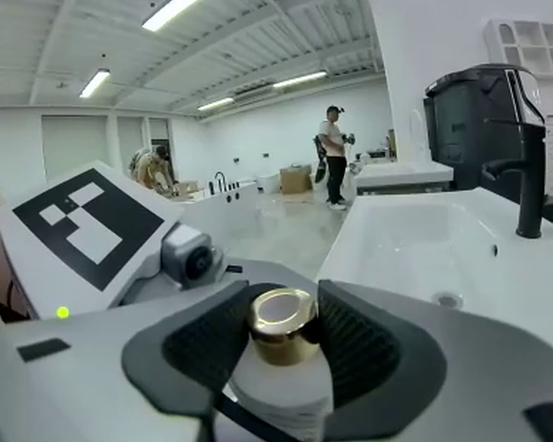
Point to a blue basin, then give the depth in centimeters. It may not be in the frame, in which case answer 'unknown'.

unknown

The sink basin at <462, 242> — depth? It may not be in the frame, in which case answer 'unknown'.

40 cm

